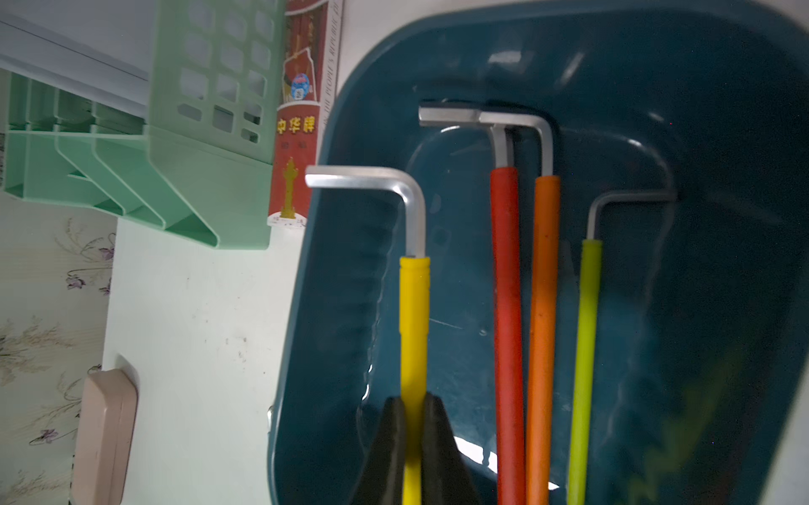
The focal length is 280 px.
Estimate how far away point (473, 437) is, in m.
0.16
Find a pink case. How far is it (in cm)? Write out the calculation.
Pixel: (111, 393)
Opposite edges: (77, 434), (130, 441)
Size in pixels = sqrt((130 - 77)^2 + (441 - 434)^2) = 53 px
Physical size: about 6.5 cm
Distance from the camera = focal length * physical size / size in pixels = 280 * 6.5 / 53 = 34.3 cm
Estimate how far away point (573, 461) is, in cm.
13.8
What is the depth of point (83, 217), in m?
0.40
